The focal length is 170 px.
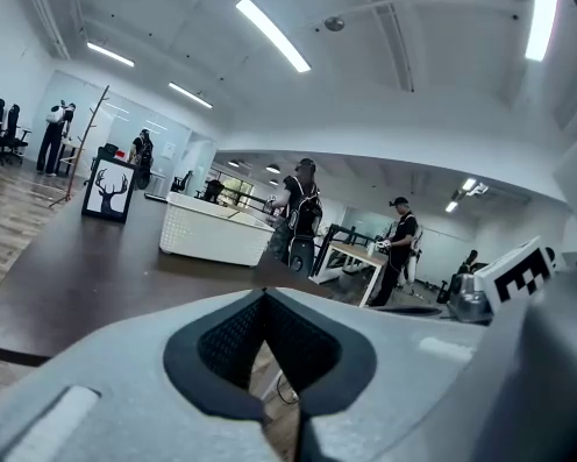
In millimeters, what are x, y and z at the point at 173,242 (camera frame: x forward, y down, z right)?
(426, 41, -311)

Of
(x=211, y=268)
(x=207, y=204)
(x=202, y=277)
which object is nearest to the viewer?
(x=202, y=277)

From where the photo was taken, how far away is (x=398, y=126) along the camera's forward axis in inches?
86.79

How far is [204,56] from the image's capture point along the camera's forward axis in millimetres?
2417

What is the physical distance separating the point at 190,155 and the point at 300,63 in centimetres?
408.1

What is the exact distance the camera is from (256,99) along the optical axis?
148.69 inches

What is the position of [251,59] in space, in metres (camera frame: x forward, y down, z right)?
(2.414, -3.313, -0.624)

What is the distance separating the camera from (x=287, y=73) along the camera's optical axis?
104.14 inches

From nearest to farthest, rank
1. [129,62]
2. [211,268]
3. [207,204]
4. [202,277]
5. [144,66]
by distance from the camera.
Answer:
[202,277] → [211,268] → [207,204] → [129,62] → [144,66]

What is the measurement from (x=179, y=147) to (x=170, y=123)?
71.5cm

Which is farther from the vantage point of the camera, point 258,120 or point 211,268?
point 258,120

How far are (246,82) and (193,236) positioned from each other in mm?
4446

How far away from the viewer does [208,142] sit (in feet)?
14.668

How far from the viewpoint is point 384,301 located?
2.627m

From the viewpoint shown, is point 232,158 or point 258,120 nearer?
point 258,120

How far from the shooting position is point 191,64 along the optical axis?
267.7cm

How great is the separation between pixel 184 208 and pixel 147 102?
17.184 ft

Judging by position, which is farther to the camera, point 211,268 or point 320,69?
point 320,69

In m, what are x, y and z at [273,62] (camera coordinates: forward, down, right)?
(2.392, -3.132, -0.179)

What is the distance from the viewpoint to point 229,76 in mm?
3004

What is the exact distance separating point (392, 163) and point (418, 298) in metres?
3.670

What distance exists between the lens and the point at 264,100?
3.763m

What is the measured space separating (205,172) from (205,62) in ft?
9.702
